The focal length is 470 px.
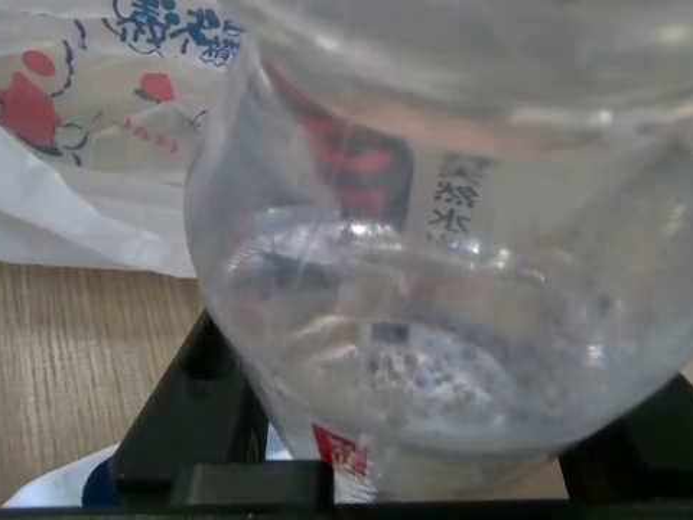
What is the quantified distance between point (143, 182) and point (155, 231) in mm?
85

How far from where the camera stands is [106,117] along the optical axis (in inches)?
11.98

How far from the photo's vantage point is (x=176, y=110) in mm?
346

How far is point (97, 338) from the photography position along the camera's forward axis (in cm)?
22.8

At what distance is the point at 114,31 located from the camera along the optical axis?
11.58 inches

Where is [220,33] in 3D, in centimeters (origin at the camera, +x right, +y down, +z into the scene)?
(-8.6, -15.5, 32.1)

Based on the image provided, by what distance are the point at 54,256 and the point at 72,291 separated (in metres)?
0.03

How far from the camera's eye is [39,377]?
202 mm

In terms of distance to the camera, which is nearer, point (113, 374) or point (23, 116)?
point (113, 374)

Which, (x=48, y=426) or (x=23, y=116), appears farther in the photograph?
(x=23, y=116)

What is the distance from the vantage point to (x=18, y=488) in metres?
0.18

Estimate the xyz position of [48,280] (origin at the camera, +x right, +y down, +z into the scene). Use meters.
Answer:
(-0.144, 0.010, 0.228)

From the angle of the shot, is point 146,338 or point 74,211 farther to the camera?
point 146,338

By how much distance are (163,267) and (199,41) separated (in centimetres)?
18.0

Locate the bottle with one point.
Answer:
(471, 289)

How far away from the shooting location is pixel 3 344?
201 millimetres

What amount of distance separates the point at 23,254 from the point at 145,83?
0.569 ft

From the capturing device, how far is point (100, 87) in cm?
30.9
